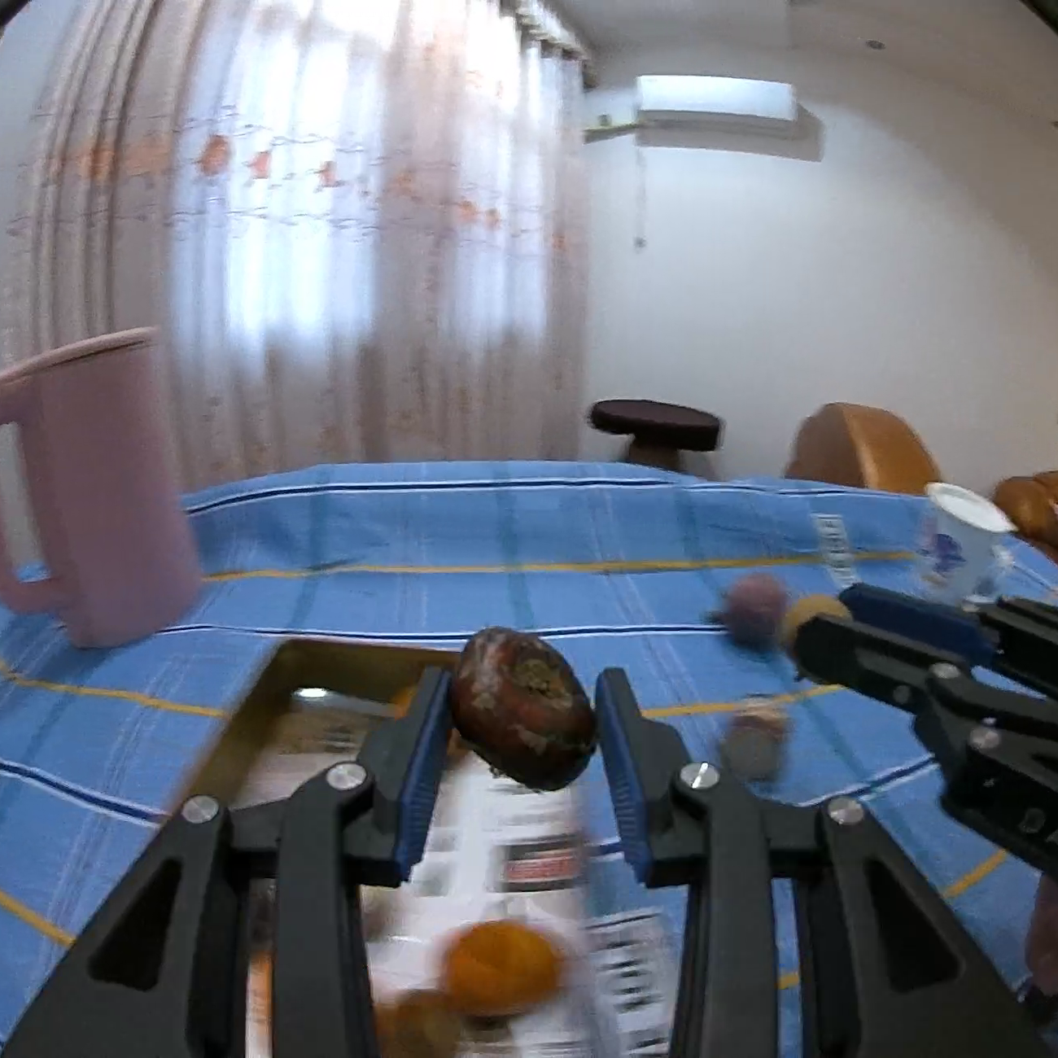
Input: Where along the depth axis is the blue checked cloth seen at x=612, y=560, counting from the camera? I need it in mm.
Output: 393 millimeters.
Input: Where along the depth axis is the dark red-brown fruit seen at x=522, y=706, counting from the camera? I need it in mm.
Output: 106 millimeters.
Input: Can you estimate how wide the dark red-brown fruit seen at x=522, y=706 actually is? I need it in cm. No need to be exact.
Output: 4 centimeters.
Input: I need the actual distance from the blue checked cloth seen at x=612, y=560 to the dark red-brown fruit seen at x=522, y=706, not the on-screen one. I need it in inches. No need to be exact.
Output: 12 inches.
